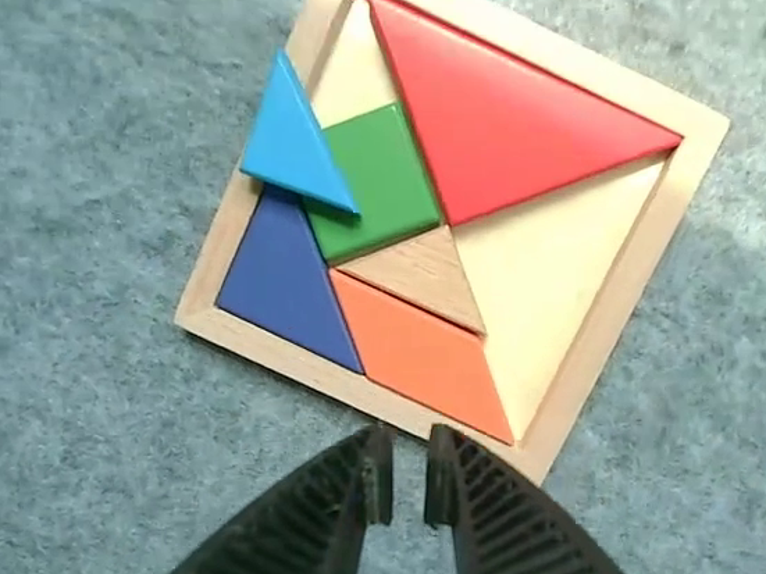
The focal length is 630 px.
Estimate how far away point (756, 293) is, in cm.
18.8
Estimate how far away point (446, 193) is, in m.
0.18
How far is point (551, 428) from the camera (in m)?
0.19
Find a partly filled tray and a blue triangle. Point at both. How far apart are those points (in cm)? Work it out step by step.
Partly filled tray: at (559, 289), depth ≈ 18.7 cm
Blue triangle: at (291, 142), depth ≈ 16.8 cm
Difference across the image ≈ 8.5 cm
Depth difference = 18.7 − 16.8 = 1.9 cm
Straight-line distance = √(difference across the image² + depth difference²) = √(8.5² + 1.9²) = 8.7 cm
